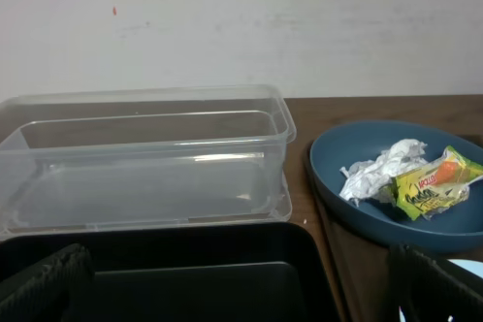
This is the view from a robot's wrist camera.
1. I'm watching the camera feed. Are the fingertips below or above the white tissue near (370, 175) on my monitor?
In the image, the fingertips are below the white tissue near (370, 175).
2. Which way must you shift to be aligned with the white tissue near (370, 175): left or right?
My answer: right.
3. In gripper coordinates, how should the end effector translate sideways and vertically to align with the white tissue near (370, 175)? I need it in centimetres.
It's 14.3 cm to the right and 10.4 cm down.
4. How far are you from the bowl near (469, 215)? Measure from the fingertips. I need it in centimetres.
32.3 cm in a straight line.
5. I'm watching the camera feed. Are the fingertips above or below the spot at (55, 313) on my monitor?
In the picture, the fingertips are above the spot at (55, 313).
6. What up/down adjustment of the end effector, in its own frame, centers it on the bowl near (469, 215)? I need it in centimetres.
The up/down move of the end effector in its own frame that lines it up with the bowl near (469, 215) is 12.8 cm down.
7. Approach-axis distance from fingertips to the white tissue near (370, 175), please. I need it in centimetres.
Around 22.3 cm to go.
